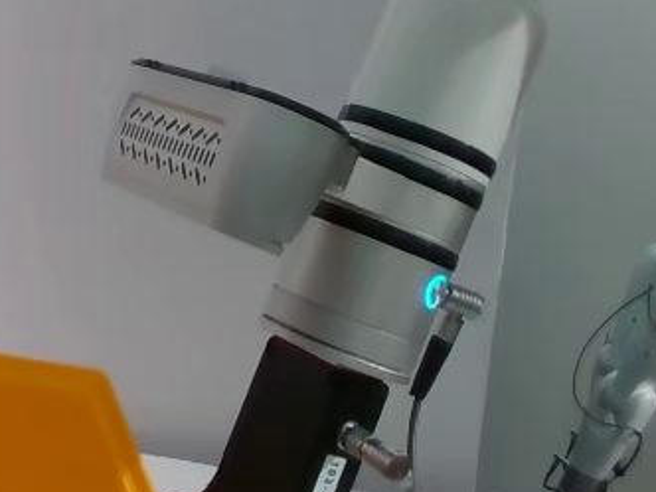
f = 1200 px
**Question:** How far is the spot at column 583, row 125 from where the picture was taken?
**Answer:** It's about 2045 millimeters away.

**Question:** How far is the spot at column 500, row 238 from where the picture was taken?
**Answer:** It's about 814 millimeters away.

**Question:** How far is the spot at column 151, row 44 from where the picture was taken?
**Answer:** It's about 819 millimeters away.

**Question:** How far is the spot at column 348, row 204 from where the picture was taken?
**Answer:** It's about 375 millimeters away.

